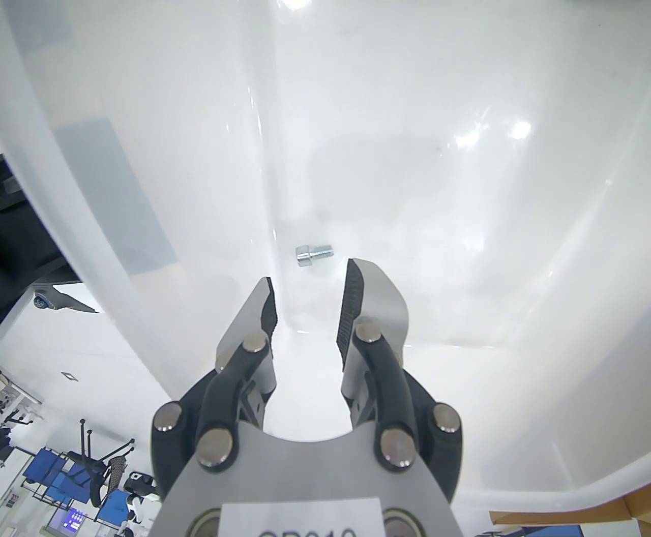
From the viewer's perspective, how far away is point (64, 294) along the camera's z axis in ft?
1.985

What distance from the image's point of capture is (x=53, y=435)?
8.100 feet

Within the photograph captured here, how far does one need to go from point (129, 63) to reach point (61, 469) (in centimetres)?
450.1

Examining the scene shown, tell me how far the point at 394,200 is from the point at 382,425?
0.353 feet

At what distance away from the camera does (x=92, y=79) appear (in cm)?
11.3

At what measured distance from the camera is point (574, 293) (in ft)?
0.477

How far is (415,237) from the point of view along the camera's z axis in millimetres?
143

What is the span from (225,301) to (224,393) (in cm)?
14.1

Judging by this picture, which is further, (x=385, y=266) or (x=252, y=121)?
(x=385, y=266)

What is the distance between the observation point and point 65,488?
2520mm

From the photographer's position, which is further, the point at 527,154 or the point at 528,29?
the point at 527,154

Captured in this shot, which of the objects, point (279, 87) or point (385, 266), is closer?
point (279, 87)

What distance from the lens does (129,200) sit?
0.155 m

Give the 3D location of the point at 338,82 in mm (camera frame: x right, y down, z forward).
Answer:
(10, -84, 104)

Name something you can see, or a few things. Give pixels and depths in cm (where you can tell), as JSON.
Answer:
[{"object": "clear bin", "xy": [458, 151]}, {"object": "small silver bolt", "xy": [313, 253], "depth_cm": 16.0}]

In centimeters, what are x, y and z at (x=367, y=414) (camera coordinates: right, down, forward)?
(1.5, 4.3, 7.2)

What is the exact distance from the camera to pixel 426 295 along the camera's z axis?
0.167 meters
